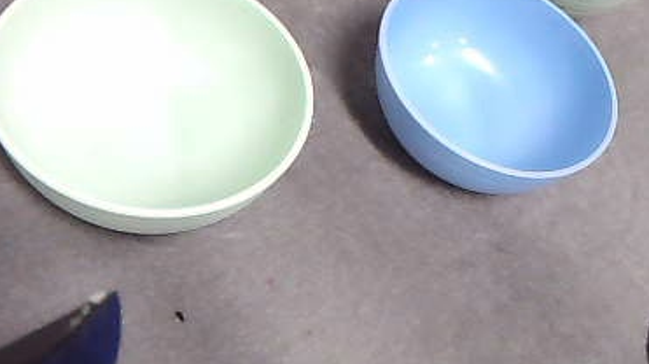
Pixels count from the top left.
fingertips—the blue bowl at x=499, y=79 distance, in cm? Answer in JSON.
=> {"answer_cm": 36.0}
